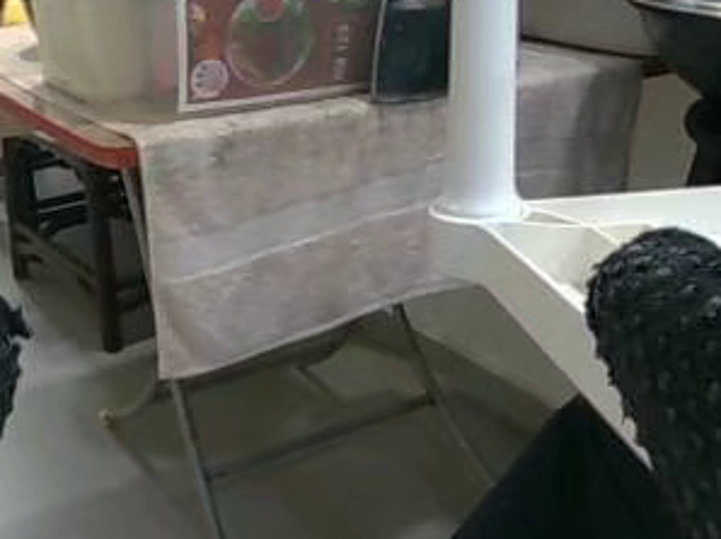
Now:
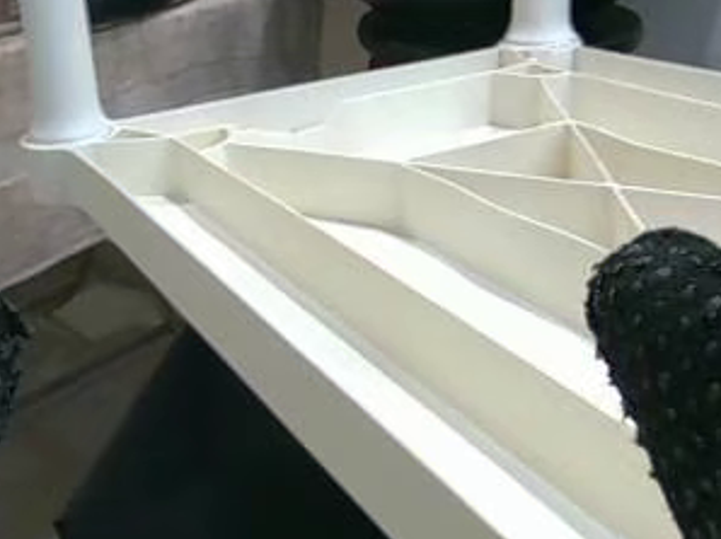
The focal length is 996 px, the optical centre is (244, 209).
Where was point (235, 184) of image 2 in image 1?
hidden
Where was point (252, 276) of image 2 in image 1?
hidden
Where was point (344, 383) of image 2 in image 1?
out of view
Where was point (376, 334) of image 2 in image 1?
out of view
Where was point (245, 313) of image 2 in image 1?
hidden
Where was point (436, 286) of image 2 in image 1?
out of view
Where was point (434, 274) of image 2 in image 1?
out of view
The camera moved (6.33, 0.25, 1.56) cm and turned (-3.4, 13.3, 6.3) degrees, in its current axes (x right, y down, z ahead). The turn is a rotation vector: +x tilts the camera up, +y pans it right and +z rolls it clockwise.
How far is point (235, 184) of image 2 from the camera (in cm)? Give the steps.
In image 1: hidden, so can't triangulate
Estimated depth ≈ 44.1 cm
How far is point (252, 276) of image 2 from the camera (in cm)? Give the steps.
In image 1: hidden, so can't triangulate
Estimated depth ≈ 40.3 cm
